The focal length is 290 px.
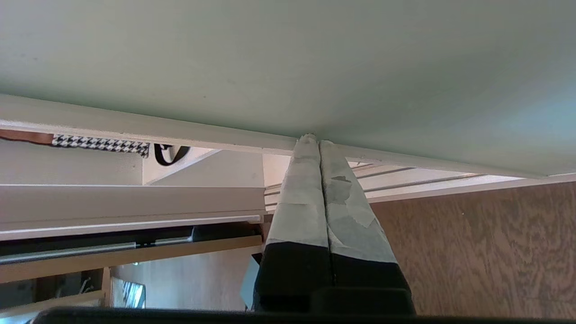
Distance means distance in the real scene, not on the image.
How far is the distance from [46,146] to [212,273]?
3.718 ft

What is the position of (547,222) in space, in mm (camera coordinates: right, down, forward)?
(518, 125, 580)

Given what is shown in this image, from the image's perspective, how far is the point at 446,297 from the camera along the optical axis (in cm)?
70.7

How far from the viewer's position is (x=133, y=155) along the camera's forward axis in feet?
2.848

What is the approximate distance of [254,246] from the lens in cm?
130.1

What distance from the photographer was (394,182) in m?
0.753

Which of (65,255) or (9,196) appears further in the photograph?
(65,255)

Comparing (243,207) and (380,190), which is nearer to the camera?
(380,190)

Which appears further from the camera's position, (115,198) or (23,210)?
(115,198)

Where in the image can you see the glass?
(314, 58)

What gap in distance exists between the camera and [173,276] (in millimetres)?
2107

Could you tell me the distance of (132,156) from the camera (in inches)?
34.09

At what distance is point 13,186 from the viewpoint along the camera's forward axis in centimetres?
69.5

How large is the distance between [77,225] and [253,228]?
2.197ft

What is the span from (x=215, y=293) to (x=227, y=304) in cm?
14.5

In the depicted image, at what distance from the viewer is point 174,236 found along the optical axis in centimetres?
109.5

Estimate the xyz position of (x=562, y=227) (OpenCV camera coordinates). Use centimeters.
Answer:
(53.3, 13.1, 56.3)

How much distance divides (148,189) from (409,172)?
2.498ft
